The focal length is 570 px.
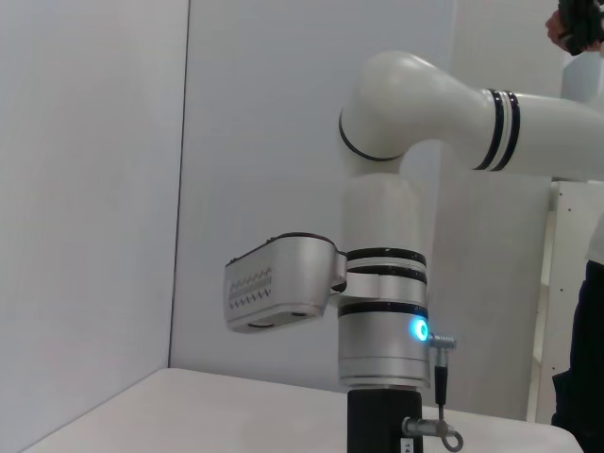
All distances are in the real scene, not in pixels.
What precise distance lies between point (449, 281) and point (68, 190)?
1.409 meters

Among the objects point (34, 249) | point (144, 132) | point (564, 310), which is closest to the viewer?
point (34, 249)

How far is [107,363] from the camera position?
0.752m

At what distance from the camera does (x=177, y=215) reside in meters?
0.904

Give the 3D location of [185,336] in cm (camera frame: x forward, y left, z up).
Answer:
(92.6, 17.7, -17.3)

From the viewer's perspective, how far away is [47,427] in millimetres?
643

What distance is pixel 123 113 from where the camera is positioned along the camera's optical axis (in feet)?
2.395

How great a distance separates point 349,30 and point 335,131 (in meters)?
0.140

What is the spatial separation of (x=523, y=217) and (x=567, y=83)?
456 millimetres

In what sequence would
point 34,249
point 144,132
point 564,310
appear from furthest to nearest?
point 564,310 > point 144,132 > point 34,249

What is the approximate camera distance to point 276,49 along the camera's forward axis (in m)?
0.836

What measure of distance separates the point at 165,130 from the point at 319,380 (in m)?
0.442

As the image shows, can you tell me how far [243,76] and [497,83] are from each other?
1093 millimetres

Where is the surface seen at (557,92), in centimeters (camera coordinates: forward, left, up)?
(175.4, -78.9, 41.5)

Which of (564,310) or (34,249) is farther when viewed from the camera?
(564,310)

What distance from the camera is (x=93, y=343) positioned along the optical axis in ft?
2.355

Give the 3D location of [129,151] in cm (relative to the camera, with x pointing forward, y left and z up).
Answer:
(75.5, 21.7, 10.2)

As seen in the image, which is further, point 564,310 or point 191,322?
point 564,310

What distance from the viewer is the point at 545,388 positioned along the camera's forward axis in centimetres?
179.4

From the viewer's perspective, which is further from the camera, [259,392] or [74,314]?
[259,392]

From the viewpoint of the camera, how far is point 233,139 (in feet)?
2.858

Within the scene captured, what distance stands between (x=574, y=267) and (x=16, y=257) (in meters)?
1.610

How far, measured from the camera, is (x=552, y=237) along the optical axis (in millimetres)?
1794
